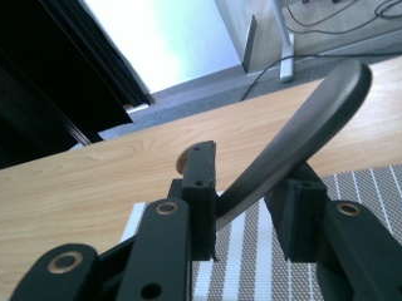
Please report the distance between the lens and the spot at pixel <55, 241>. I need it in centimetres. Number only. 31.3
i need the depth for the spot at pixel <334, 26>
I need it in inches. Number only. 61.8
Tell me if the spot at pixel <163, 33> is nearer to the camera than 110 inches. Yes
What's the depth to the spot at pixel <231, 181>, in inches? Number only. 9.8
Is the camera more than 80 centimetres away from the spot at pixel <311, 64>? Yes
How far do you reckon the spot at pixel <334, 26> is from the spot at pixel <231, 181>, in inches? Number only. 67.3
